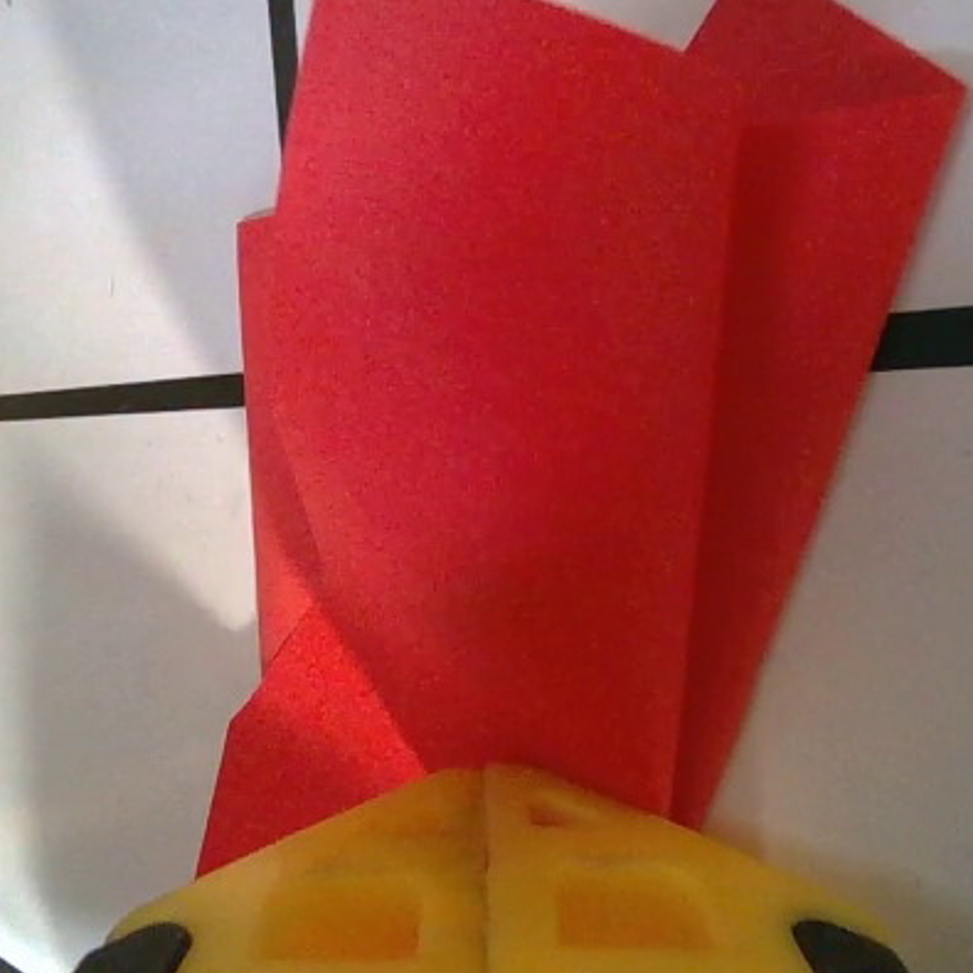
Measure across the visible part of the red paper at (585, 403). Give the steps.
True span: about 6.3 cm
Edge pixels: (562, 774), (609, 24)
Span in pixels = sqrt((609 - 562)^2 + (774 - 24)^2) = 751 px
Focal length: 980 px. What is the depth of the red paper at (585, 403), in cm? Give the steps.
Depth = focal length * true span / span in pixels = 980 * 6.3 / 751 = 8.2 cm
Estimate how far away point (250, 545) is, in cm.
11.5
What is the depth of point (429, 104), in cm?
8.5
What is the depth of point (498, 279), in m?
0.08
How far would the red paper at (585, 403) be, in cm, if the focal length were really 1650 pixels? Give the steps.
Depth = focal length * true span / span in pixels = 1650 * 6.3 / 751 = 13.8 cm
